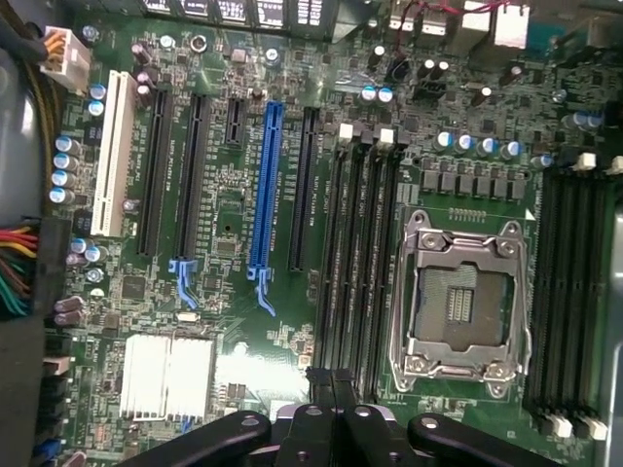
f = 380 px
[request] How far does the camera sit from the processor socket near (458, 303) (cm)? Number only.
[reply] 21.8
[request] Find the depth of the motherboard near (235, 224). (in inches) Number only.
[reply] 8.4
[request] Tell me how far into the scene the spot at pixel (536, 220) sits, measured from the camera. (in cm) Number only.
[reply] 22.4
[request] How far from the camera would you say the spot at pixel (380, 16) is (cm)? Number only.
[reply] 21.0
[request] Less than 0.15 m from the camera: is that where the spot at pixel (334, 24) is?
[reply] No.
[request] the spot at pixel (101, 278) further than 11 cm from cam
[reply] Yes.
